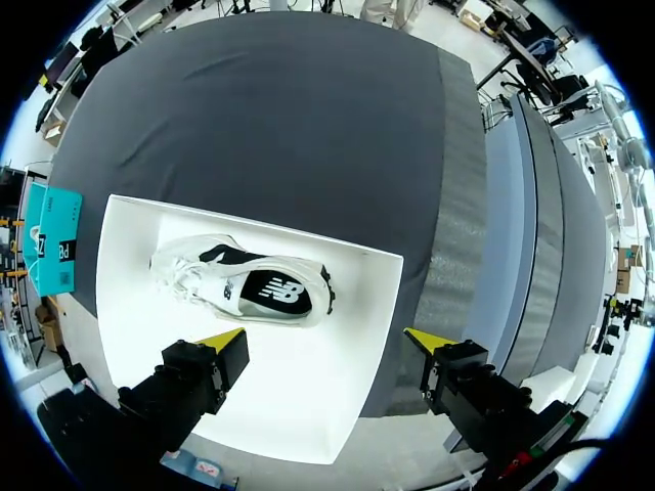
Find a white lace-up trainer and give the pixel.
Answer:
(247, 287)

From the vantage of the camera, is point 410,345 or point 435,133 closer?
point 410,345

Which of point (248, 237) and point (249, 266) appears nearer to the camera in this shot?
point (249, 266)

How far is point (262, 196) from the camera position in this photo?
0.325 metres

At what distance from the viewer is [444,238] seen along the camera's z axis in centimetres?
34.8

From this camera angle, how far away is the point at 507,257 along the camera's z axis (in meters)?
0.375

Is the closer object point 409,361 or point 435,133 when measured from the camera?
point 409,361

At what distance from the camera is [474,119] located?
1.174 feet

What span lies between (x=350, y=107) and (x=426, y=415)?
67.1cm

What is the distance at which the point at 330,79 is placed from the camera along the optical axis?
332 millimetres

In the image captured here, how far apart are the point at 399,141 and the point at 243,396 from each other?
1.813ft

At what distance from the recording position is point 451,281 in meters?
0.350

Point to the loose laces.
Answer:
(179, 277)

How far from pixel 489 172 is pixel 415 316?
361 millimetres

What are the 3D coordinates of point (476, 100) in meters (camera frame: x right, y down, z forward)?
(0.397, -0.397, 0.360)

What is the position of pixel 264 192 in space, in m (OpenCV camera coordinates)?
(-0.097, -0.092, 0.325)

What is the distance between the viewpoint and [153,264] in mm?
259

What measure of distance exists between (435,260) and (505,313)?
302 mm

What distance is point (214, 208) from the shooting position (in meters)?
0.319
